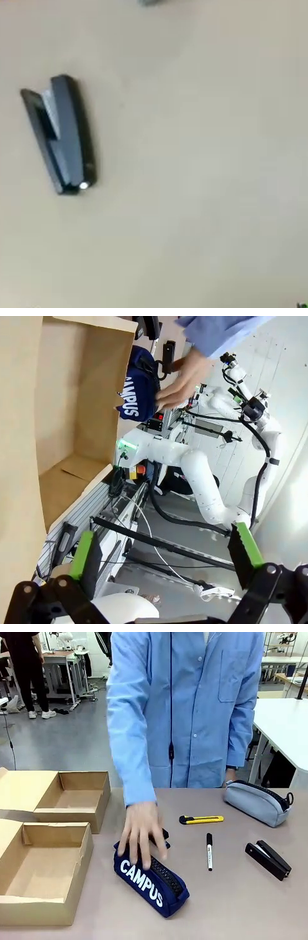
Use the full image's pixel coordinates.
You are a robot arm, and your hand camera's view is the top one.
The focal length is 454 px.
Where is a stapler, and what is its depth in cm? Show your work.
Pixel: (60, 132)
Edge pixels: (38, 144), (88, 127)
Apparent size = sqrt((88 - 38)^2 + (144 - 127)^2) = 53 px
True size ≈ 5.3 cm
Distance from the camera = focal length * true size / apparent size = 454 * 5.3 / 53 = 45.4 cm
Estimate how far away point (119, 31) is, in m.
0.44
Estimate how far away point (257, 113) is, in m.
0.39
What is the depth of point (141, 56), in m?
0.43
